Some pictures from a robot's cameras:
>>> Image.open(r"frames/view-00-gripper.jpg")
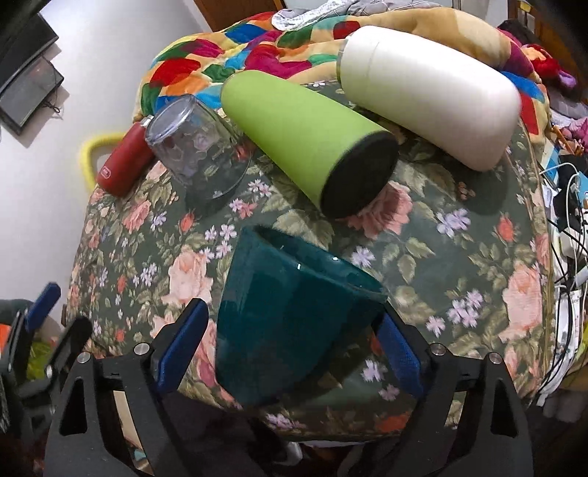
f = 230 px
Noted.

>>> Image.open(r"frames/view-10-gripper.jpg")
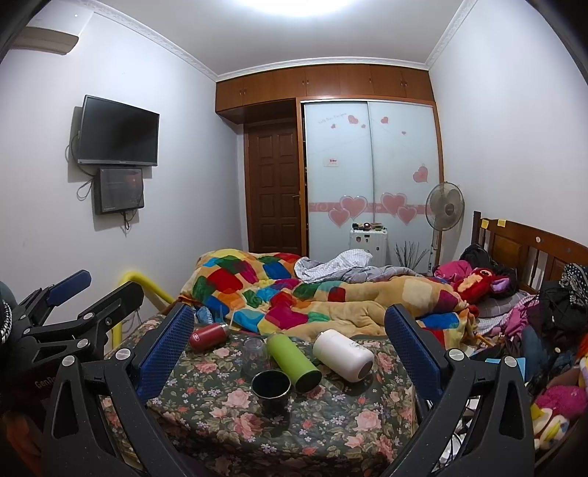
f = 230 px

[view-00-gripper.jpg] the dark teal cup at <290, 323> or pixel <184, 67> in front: dark teal cup at <290, 323>
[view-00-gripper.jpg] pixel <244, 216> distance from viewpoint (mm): 181
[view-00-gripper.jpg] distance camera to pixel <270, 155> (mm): 154
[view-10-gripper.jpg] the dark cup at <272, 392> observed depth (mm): 377
